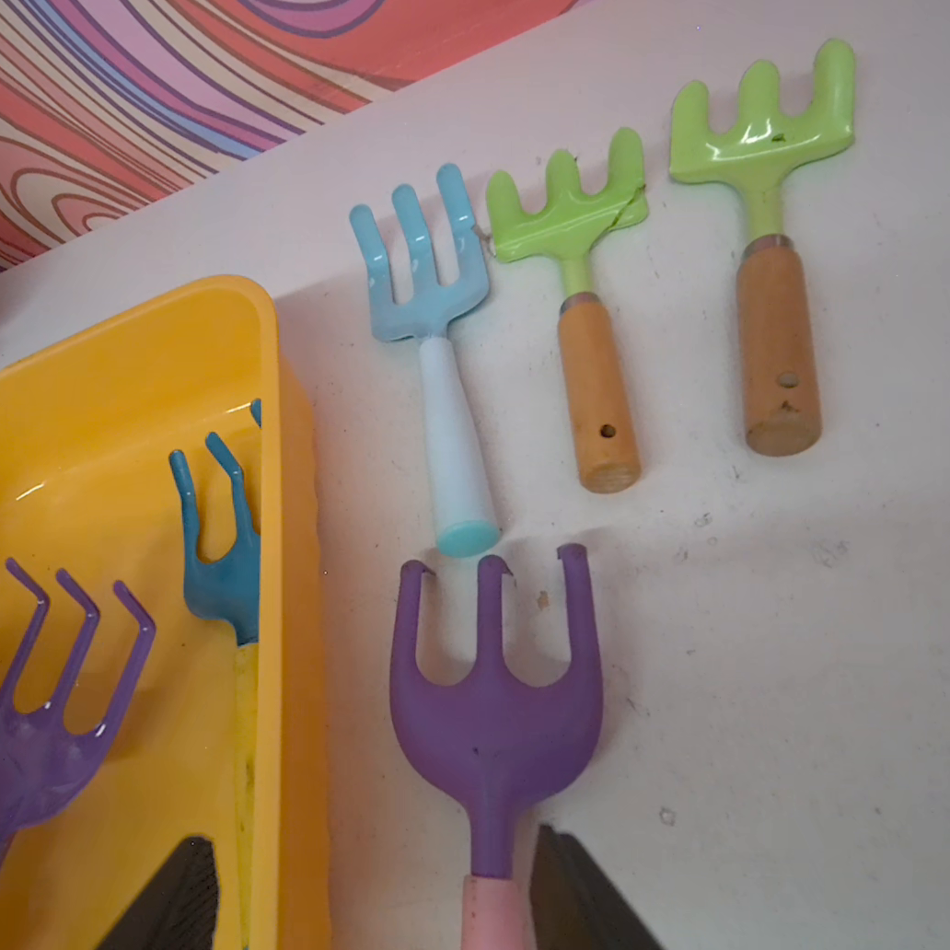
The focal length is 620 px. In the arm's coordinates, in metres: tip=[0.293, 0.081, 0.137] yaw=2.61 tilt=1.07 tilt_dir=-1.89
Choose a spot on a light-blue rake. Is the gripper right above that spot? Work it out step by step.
Light-blue rake: at (428, 283)
Spot straight below the gripper: (535, 906)
Offset right in the picture ≈ -0.022 m
Offset up in the picture ≈ 0.268 m
Picture right, in the arm's axes = (cos(yaw), sin(yaw)) = (cos(2.61), sin(2.61)) = (-0.862, 0.507)
Picture up, in the arm's axes = (-sin(yaw), cos(yaw)) = (-0.507, -0.862)
Move = offset right * picture right + offset up * picture up = -0.022 * (-0.862, 0.507) + 0.268 * (-0.507, -0.862) = (-0.117, -0.242) m
Target = tip + move = (0.293, 0.081) + (-0.117, -0.242) = (0.176, -0.161) m
Distance to move = sqrt((-0.117)^2 + (-0.242)^2) = 0.269 m
Lined up (within 0.02 m)? 0.269 >= 0.02, so no
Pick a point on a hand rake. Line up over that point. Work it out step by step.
Hand rake: at (43, 761)
Spot straight below the gripper: (535, 906)
Offset right in the picture ≈ -0.183 m
Offset up in the picture ≈ 0.047 m
Picture right, in the arm's axes = (cos(yaw), sin(yaw)) = (cos(2.61), sin(2.61)) = (-0.862, 0.507)
Picture up, in the arm's axes = (-sin(yaw), cos(yaw)) = (-0.507, -0.862)
Move = offset right * picture right + offset up * picture up = -0.183 * (-0.862, 0.507) + 0.047 * (-0.507, -0.862) = (0.134, -0.133) m
Target = tip + move = (0.293, 0.081) + (0.134, -0.133) = (0.427, -0.052) m
Distance to move = sqrt(0.134^2 + (-0.133)^2) = 0.189 m
Already lined up (within 0.02 m)? 0.189 >= 0.02, so no
